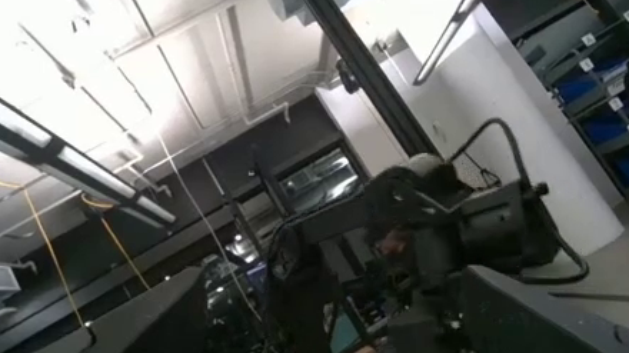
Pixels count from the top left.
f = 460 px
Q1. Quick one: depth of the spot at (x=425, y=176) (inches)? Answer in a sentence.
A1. Looking through the camera, the spot at (x=425, y=176) is about 17.9 in away.

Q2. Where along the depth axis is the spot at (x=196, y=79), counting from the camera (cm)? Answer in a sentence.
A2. Relative to the camera, the spot at (x=196, y=79) sits at a depth of 403.7 cm.

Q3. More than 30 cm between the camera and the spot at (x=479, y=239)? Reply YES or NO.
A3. YES

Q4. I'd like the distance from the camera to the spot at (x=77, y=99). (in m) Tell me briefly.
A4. The spot at (x=77, y=99) is at a depth of 3.341 m.

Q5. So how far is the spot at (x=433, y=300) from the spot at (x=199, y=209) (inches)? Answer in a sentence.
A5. The vector from the spot at (x=433, y=300) to the spot at (x=199, y=209) has a length of 183.8 in.

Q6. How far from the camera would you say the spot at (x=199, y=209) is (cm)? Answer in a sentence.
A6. Looking through the camera, the spot at (x=199, y=209) is about 489.6 cm away.

